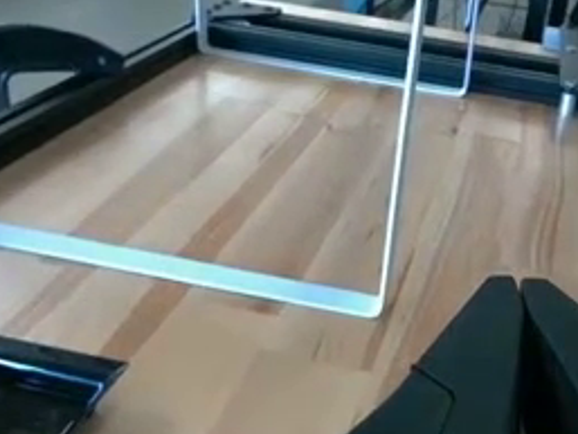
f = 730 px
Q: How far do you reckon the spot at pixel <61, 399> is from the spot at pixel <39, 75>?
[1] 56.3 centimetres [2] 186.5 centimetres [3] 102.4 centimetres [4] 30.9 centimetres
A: [4]
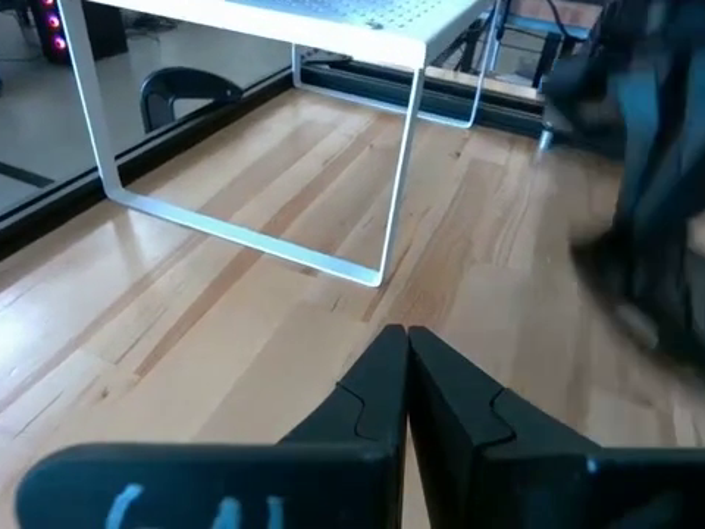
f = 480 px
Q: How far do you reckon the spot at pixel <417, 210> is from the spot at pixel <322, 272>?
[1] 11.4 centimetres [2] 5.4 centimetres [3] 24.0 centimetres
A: [1]
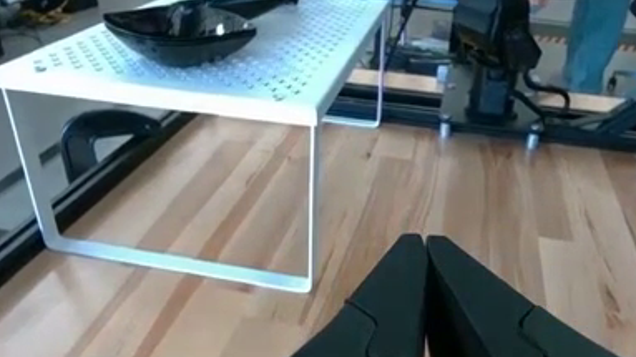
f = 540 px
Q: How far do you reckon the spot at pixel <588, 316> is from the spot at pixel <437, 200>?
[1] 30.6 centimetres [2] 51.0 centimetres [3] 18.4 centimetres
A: [3]
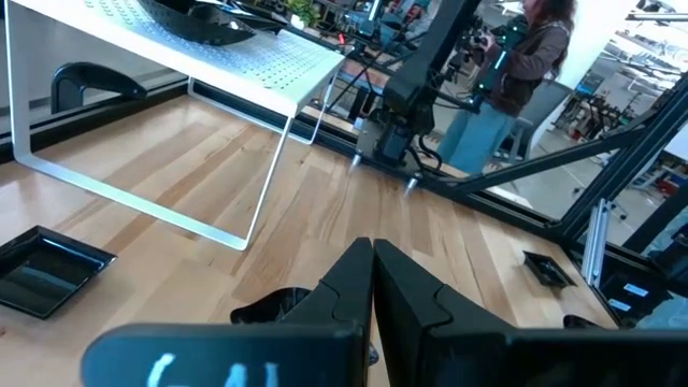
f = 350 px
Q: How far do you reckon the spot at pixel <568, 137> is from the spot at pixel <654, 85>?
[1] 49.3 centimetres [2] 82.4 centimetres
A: [2]
